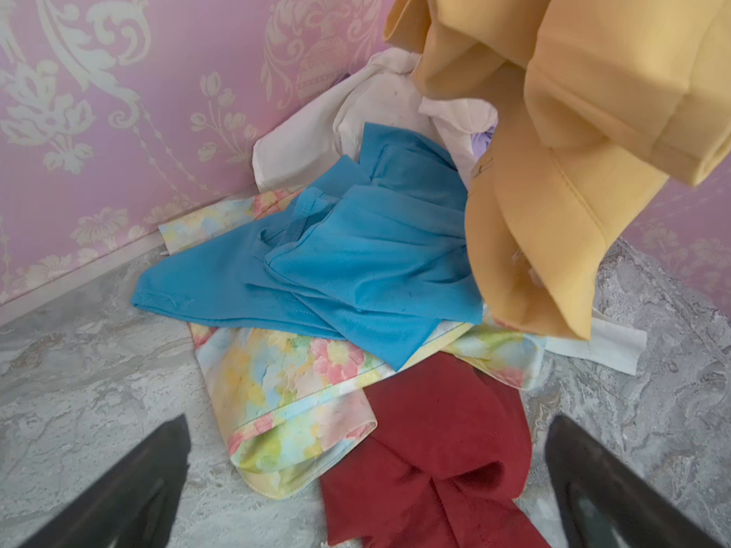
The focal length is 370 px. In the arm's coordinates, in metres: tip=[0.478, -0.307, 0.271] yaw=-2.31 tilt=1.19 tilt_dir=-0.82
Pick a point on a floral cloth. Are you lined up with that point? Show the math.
Floral cloth: pixel (285, 381)
Going straight down, the gripper lands at: (298, 527)
Gap right in the image: about -0.023 m
Gap up in the image: about 0.078 m
Image right, in the arm's axes = (cos(yaw), sin(yaw)) = (cos(-2.31), sin(-2.31)) = (-0.674, -0.739)
Image up, in the arm's axes = (-sin(yaw), cos(yaw)) = (0.739, -0.674)
Move = gap right * image right + gap up * image up = -0.023 * (-0.674, -0.739) + 0.078 * (0.739, -0.674) = (0.073, -0.036) m
New position = tip + move = (0.478, -0.307) + (0.073, -0.036) = (0.551, -0.343) m
Distance to move = sqrt(0.073^2 + (-0.036)^2) = 0.081 m
Lined up (within 0.02 m)? 0.081 >= 0.02, so no
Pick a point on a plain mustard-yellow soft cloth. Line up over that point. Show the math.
Plain mustard-yellow soft cloth: pixel (618, 21)
Going straight down, the gripper lands at: (298, 527)
Gap right in the image: about 0.067 m
Gap up in the image: about 0.097 m
Image right, in the arm's axes = (cos(yaw), sin(yaw)) = (cos(-2.31), sin(-2.31)) = (-0.674, -0.739)
Image up, in the arm's axes = (-sin(yaw), cos(yaw)) = (0.739, -0.674)
Move = gap right * image right + gap up * image up = 0.067 * (-0.674, -0.739) + 0.097 * (0.739, -0.674) = (0.027, -0.115) m
New position = tip + move = (0.478, -0.307) + (0.027, -0.115) = (0.505, -0.422) m
Distance to move = sqrt(0.027^2 + (-0.115)^2) = 0.118 m
Lined up before moving (within 0.02 m)? 0.118 >= 0.02, so no
